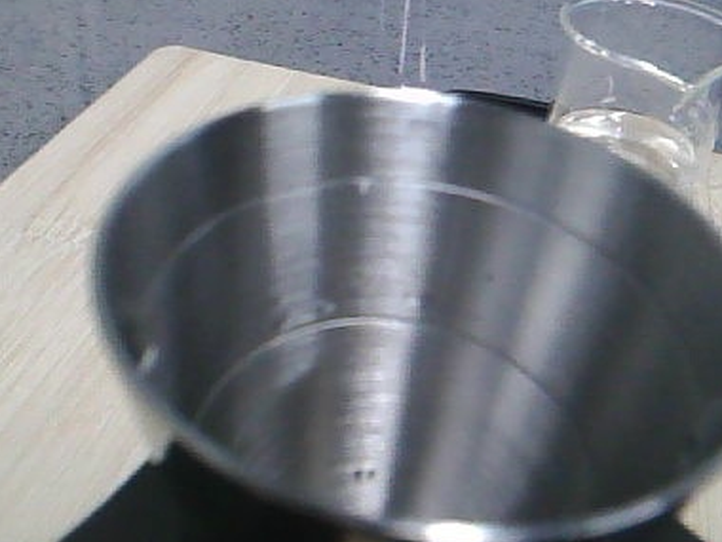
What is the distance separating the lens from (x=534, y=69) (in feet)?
1.283

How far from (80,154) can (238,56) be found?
0.118m

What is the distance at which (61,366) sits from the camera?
21.5 cm

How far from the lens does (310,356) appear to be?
13.7 centimetres

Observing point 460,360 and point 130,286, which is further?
point 460,360

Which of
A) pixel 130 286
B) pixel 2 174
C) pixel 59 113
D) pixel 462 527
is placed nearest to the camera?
pixel 462 527

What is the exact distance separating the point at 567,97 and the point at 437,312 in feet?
0.439

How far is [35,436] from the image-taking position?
0.199 m

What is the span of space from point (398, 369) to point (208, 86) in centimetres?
20.5

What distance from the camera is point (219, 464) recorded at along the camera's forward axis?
0.072 meters

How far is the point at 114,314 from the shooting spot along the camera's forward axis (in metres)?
0.099

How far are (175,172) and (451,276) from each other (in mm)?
44

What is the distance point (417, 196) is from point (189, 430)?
64mm

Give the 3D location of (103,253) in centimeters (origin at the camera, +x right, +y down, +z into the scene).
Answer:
(-2.6, -0.2, 9.7)

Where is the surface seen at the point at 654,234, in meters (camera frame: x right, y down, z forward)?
(0.037, -0.005, 0.117)

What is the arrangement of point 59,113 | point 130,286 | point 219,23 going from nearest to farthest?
1. point 130,286
2. point 59,113
3. point 219,23

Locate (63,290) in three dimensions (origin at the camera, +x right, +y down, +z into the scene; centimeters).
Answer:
(-7.3, 0.4, 23.4)

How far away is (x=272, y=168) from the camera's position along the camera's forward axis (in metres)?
0.124

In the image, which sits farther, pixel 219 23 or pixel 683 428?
pixel 219 23

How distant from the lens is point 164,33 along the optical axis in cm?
39.1

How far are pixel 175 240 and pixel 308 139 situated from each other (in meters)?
0.024

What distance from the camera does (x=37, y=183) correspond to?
267 millimetres

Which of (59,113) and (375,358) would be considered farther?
(59,113)
